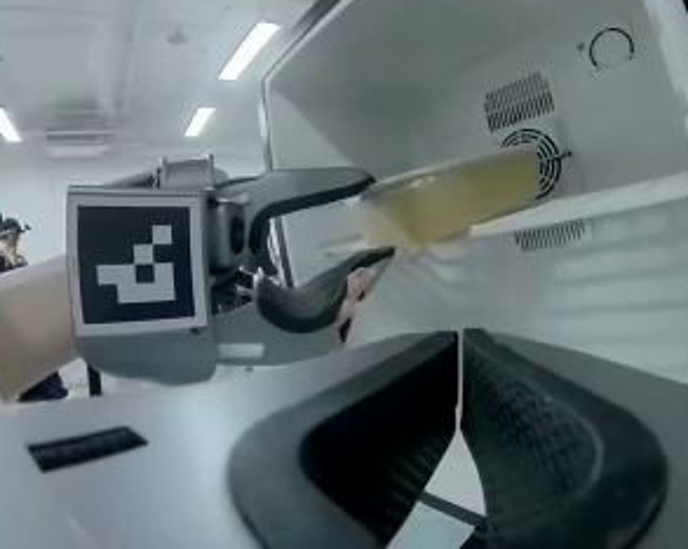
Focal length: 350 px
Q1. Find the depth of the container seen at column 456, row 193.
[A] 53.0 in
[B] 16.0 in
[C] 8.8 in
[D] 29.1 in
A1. C

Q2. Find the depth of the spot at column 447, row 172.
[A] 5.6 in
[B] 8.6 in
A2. B

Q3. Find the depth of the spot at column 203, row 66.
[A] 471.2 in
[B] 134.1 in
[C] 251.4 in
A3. B

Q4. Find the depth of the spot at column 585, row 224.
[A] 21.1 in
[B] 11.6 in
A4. B

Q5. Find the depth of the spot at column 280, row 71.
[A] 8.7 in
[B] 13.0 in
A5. B

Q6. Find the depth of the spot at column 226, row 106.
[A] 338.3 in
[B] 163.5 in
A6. B

